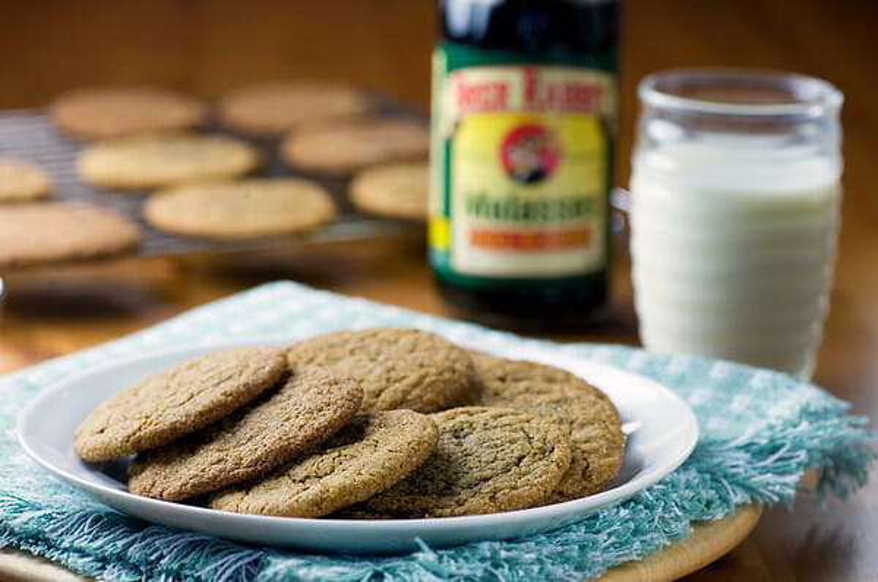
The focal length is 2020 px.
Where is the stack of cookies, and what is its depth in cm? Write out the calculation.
Position in the image: (360, 429)
Edges: (79, 429), (624, 437)
Apparent size = sqrt((624 - 79)^2 + (437 - 429)^2) = 545 px
Physical size ≈ 15.6 cm
Distance from the camera = focal length * physical size / apparent size = 2020 * 15.6 / 545 = 57.8 cm
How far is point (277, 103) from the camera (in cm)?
116.5
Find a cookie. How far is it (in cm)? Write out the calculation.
Position in the image: (340, 470)
Edges: (214, 508), (433, 429)
Apparent size = sqrt((433 - 214)^2 + (508 - 429)^2) = 233 px
Physical size ≈ 6.4 cm
Distance from the camera = focal length * physical size / apparent size = 2020 * 6.4 / 233 = 55.5 cm
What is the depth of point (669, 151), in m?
0.78
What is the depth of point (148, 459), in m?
0.58
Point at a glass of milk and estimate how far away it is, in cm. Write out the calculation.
Position in the image: (736, 214)
Edges: (736, 70), (736, 360)
Apparent size = 360 - 70 = 290 px
Physical size ≈ 11.1 cm
Distance from the camera = focal length * physical size / apparent size = 2020 * 11.1 / 290 = 77.3 cm
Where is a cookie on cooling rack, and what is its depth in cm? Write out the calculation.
Position in the image: (240, 208)
Edges: (144, 212), (334, 203)
Apparent size = sqrt((334 - 144)^2 + (212 - 203)^2) = 190 px
Physical size ≈ 8.8 cm
Distance from the camera = focal length * physical size / apparent size = 2020 * 8.8 / 190 = 93.6 cm
